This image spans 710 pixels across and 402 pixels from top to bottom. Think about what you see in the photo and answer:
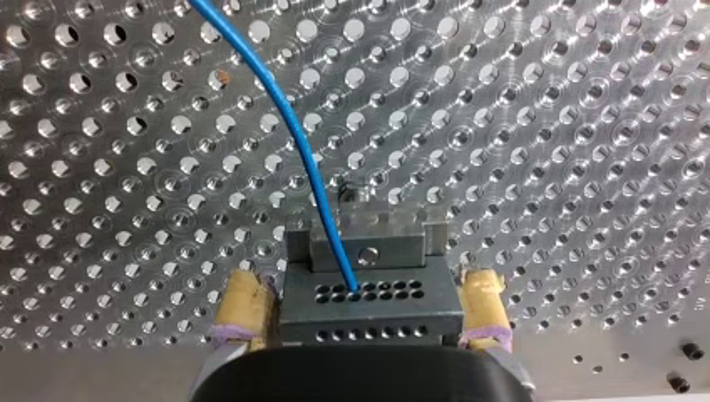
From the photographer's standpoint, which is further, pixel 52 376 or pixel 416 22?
pixel 52 376

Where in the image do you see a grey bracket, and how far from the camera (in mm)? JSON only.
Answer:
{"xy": [369, 240], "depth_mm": 127}

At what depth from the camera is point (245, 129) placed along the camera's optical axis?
244 millimetres

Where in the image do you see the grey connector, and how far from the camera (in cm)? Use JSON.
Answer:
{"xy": [369, 293], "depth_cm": 12.3}

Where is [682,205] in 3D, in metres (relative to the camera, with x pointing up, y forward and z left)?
(0.005, 0.272, -0.175)

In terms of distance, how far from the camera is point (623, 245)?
28.2cm

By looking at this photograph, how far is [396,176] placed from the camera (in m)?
0.258

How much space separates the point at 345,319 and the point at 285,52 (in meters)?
0.150

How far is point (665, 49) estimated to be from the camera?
0.232m

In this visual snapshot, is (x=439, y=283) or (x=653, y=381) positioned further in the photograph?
(x=653, y=381)

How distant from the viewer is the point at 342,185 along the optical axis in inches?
10.22

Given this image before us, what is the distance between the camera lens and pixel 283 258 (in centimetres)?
27.8

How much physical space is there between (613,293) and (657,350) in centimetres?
6.0

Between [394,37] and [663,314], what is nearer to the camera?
[394,37]

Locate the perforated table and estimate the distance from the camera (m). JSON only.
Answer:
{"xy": [543, 126], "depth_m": 0.248}

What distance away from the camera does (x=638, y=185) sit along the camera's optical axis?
0.265 meters

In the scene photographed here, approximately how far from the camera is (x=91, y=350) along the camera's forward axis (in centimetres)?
30.0

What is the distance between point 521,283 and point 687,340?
0.122 metres

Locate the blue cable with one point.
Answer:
(303, 141)

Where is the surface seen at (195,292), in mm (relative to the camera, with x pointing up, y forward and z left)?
(-43, 284, 91)

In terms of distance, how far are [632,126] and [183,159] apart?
22.2 centimetres
